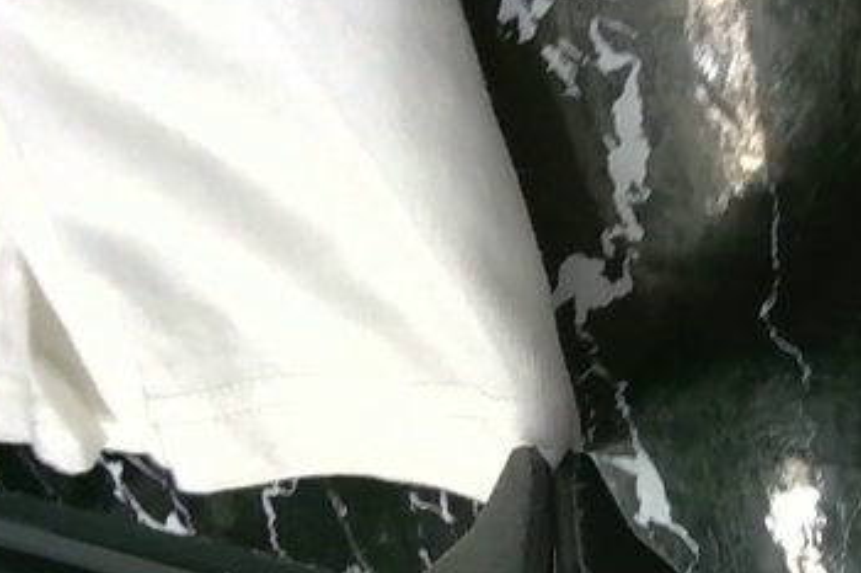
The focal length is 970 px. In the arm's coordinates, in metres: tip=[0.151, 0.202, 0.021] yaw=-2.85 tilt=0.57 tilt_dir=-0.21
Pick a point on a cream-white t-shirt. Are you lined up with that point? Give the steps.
Cream-white t-shirt: pixel (143, 173)
Spot straight below the gripper: (598, 422)
Offset right in the picture ≈ -0.084 m
Offset up in the picture ≈ 0.032 m
Picture right, in the arm's axes = (cos(yaw), sin(yaw)) = (cos(-2.85), sin(-2.85)) = (-0.958, -0.287)
Picture up, in the arm's axes = (-sin(yaw), cos(yaw)) = (0.287, -0.958)
Move = offset right × picture right + offset up × picture up = -0.084 × (-0.958, -0.287) + 0.032 × (0.287, -0.958) = (0.090, -0.007) m
Target = tip + move = (0.151, 0.202) + (0.090, -0.007) = (0.241, 0.195) m
Distance to move = √(0.090² + (-0.007)²) = 0.090 m
Lined up (within 0.02 m)? 0.090 ≥ 0.02, so no
